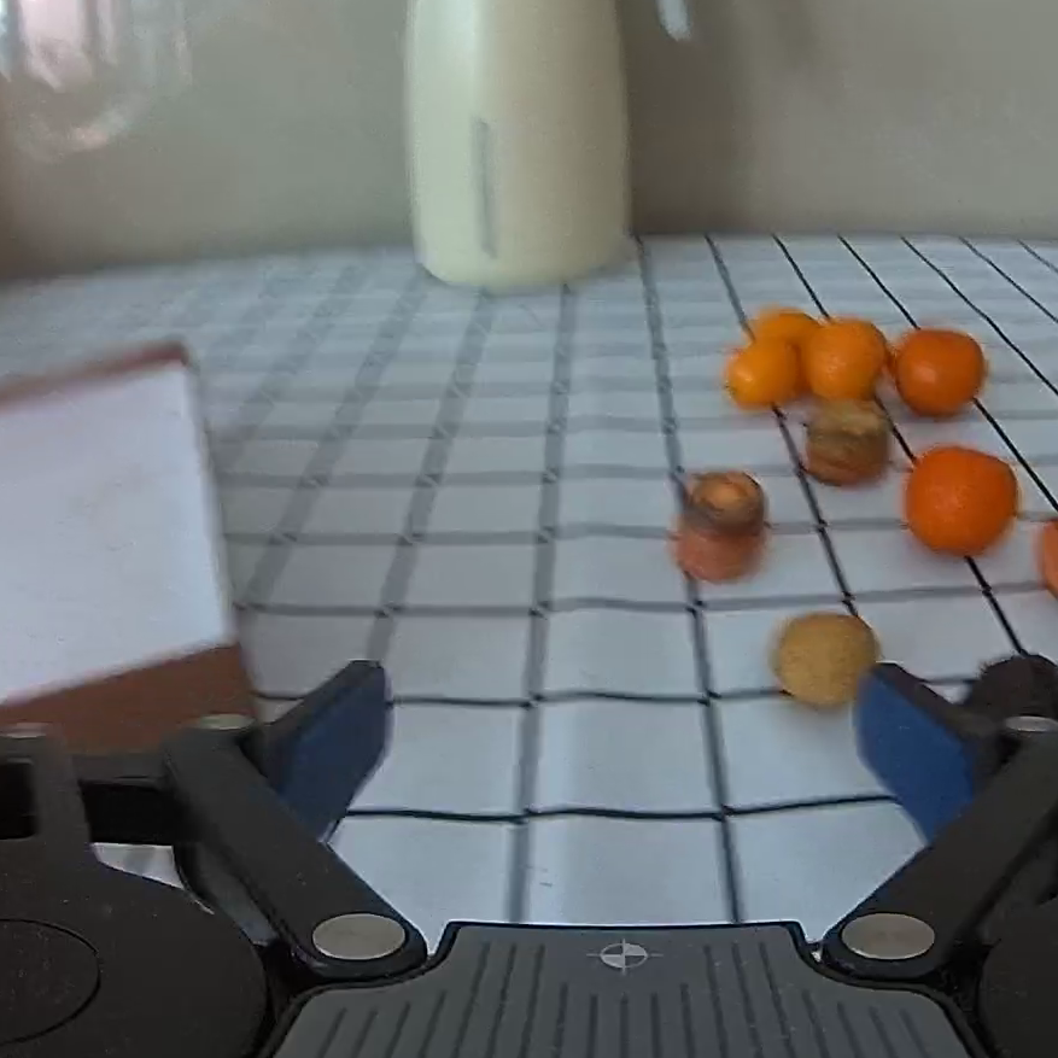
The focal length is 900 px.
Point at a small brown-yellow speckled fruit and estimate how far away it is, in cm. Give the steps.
Location: (822, 652)
Edge pixels: (795, 698), (849, 615)
Apparent size = √((849 − 795)² + (698 − 615)²) = 99 px
Physical size ≈ 2.6 cm
Distance from the camera = focal length × physical size ÷ apparent size = 900 × 2.6 ÷ 99 = 23.6 cm
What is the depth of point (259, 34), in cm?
56.6
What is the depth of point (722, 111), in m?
0.602
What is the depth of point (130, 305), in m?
0.536
